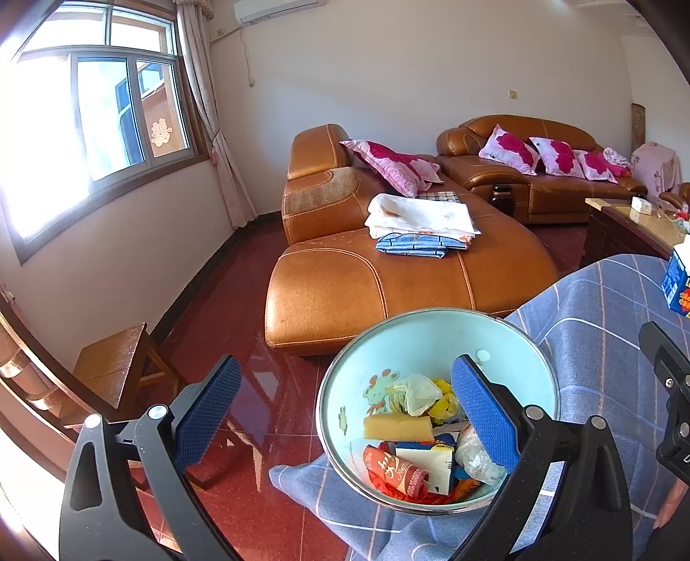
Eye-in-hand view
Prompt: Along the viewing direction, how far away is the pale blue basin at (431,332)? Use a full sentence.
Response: Looking through the camera, the pale blue basin at (431,332) is about 29.9 cm away.

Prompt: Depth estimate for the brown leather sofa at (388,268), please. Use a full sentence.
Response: The brown leather sofa at (388,268) sits 79.6 cm from the camera.

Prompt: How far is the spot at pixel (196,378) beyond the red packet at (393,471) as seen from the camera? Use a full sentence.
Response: Relative to the camera, the spot at pixel (196,378) is deeper than the red packet at (393,471) by 80.3 cm.

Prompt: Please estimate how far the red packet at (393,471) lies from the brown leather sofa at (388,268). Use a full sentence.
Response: The distance from the red packet at (393,471) to the brown leather sofa at (388,268) is 61.1 cm.

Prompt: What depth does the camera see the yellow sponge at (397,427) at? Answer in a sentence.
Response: The distance between the camera and the yellow sponge at (397,427) comes out to 28.2 cm.

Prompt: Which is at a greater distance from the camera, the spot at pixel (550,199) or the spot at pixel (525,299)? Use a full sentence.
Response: When the spot at pixel (550,199) and the spot at pixel (525,299) are compared by camera distance, the farther is the spot at pixel (550,199).

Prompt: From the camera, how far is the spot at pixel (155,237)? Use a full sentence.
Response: Relative to the camera, the spot at pixel (155,237) sits at a depth of 132.1 cm.

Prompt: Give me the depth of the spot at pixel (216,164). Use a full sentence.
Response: The camera is separated from the spot at pixel (216,164) by 198.6 cm.

